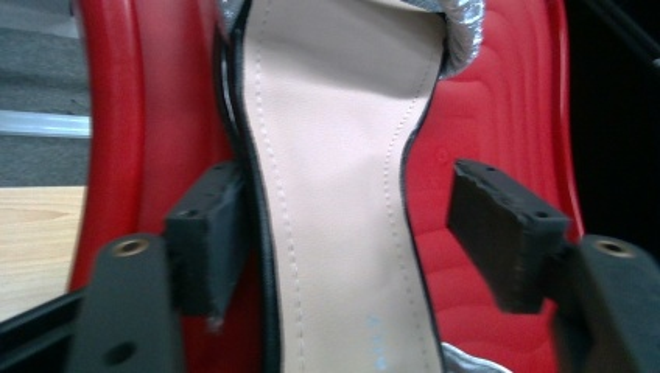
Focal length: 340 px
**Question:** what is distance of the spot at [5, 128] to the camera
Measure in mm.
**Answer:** 1005 millimetres.

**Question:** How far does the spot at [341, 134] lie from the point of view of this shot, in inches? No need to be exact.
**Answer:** 4 inches.

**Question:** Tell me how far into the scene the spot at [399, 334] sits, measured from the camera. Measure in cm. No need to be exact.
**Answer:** 9 centimetres.

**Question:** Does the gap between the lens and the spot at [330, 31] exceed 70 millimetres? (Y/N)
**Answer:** Y.

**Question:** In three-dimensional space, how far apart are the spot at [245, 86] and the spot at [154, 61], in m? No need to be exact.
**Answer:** 0.03 metres.

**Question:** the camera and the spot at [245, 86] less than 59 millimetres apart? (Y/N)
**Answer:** N.

